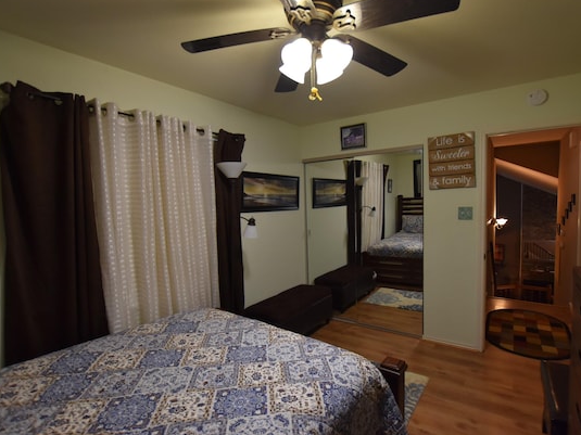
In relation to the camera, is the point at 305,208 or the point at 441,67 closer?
the point at 441,67

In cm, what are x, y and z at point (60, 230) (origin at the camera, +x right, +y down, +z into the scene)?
(-130, 7, 167)

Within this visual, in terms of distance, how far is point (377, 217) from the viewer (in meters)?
3.39

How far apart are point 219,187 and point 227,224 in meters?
0.33

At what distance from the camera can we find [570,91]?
213cm

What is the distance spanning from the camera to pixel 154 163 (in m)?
2.05

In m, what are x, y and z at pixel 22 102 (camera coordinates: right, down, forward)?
(-1.36, -0.58, 1.50)

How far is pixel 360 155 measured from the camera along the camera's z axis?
3192mm

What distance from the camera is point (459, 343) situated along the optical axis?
268 centimetres

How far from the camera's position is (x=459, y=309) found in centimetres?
266

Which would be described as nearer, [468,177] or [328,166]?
[468,177]

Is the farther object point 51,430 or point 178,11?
point 178,11

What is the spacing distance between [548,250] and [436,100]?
4450 millimetres

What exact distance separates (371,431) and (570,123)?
2.58 meters

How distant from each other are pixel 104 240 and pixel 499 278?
6376 mm

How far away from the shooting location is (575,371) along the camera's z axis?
1.14m

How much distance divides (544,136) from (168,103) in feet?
14.2

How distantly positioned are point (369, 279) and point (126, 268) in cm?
275

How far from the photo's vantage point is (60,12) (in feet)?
4.59

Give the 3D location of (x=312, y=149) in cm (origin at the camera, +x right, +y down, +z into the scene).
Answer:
(27, -83, 351)

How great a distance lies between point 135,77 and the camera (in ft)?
6.77

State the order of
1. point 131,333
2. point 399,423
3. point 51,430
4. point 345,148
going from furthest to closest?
point 345,148 → point 131,333 → point 399,423 → point 51,430

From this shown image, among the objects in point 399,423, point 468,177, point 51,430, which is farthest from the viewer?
point 468,177
